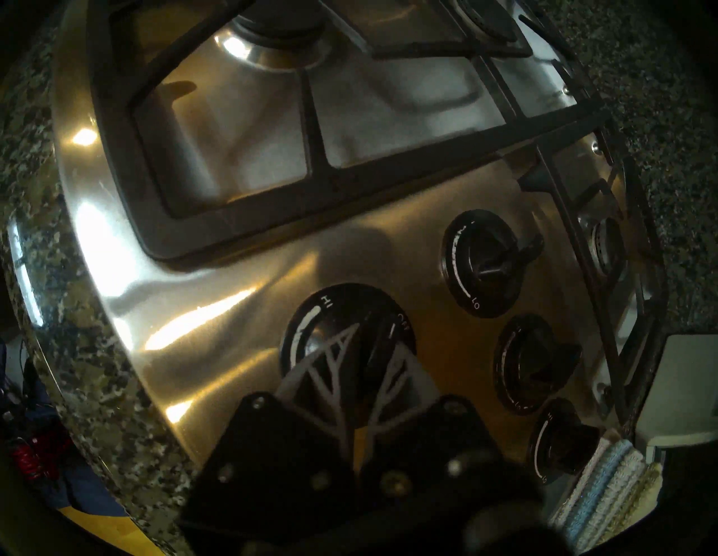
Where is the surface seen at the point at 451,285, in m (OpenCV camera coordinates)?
(0.055, 0.006, 0.153)

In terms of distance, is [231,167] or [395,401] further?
[231,167]

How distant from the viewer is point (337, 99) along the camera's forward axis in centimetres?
16.9

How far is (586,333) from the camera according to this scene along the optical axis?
0.671 feet

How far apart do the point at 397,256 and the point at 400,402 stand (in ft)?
0.268

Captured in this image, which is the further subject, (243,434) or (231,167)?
(231,167)

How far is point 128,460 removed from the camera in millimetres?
96

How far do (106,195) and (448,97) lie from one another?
0.235m

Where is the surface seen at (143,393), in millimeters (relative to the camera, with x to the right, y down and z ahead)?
(-90, 50, 103)

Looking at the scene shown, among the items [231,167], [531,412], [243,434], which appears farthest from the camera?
[531,412]

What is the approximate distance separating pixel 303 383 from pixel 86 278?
0.349 feet

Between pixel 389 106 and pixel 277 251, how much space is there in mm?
138

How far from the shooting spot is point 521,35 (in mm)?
212

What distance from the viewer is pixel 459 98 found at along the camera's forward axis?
0.675ft

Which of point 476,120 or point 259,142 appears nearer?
point 259,142

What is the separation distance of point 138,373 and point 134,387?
0.42 inches

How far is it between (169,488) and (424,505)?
0.403 ft

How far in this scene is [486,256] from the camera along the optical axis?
0.152 metres

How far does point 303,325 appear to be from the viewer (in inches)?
4.67

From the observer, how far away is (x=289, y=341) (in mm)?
117

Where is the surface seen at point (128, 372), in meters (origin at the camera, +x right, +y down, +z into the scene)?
(-0.096, 0.041, 0.102)

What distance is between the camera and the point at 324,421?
72 mm

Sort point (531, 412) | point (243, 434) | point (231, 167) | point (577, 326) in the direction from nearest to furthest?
point (243, 434), point (231, 167), point (531, 412), point (577, 326)
